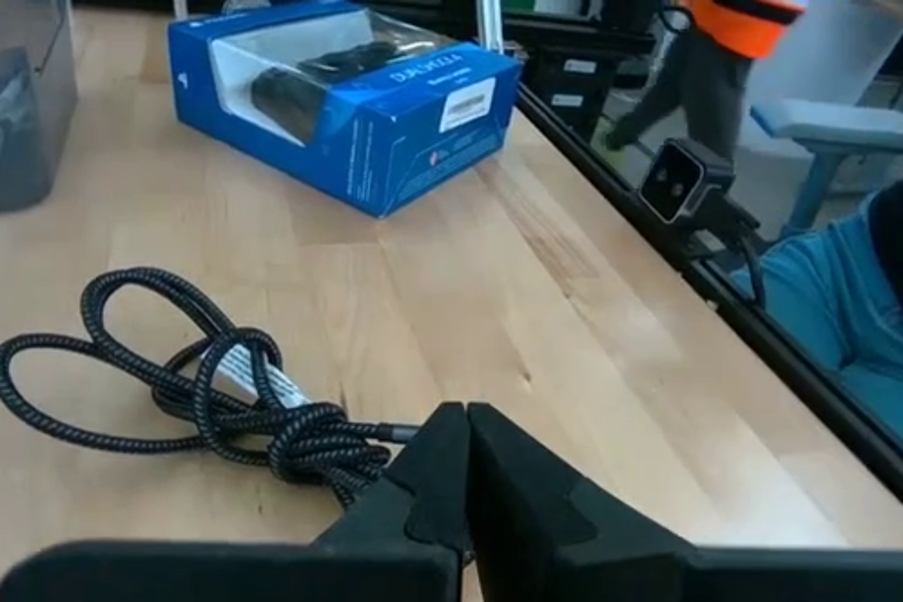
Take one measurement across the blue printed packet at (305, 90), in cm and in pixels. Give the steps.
Real size ≈ 23.8 cm
Edge pixels: (170, 45), (491, 152)
Size in pixels = √((491 − 170)² + (152 − 45)²) = 338 px
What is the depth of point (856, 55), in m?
2.466
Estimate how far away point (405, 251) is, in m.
0.346
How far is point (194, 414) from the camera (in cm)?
20.3
